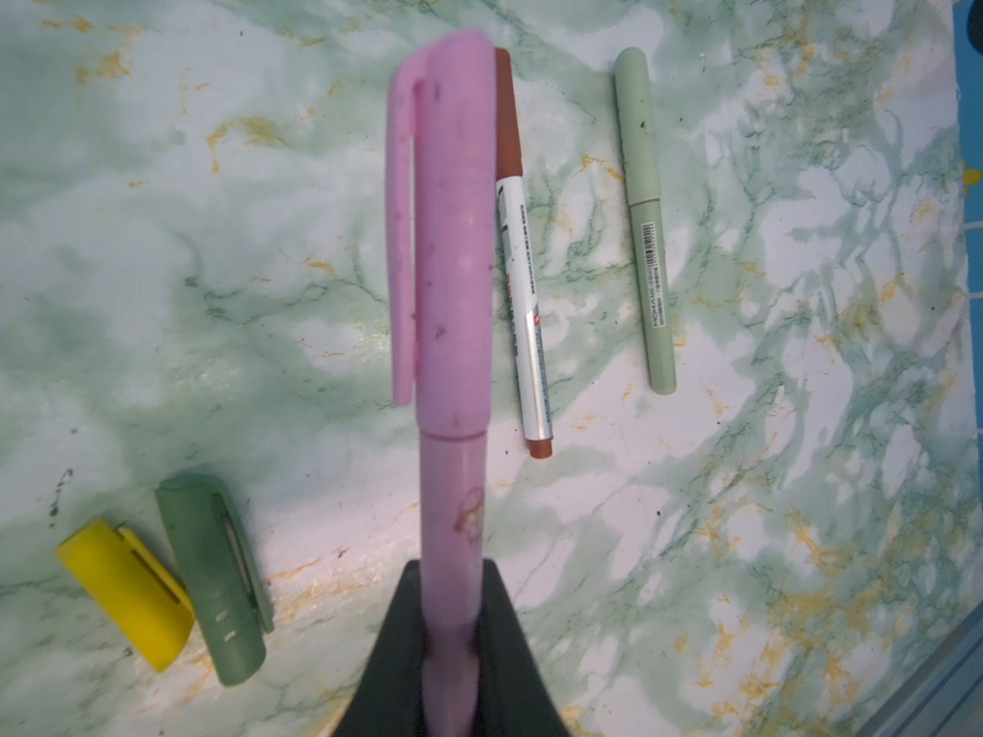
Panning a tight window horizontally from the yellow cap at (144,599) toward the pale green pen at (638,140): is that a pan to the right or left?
Right.
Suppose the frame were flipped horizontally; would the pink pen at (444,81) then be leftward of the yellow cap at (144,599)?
Yes.
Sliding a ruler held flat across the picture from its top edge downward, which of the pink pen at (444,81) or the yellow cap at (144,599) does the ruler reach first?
The pink pen.
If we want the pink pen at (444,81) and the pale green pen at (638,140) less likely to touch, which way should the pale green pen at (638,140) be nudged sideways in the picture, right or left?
Right.
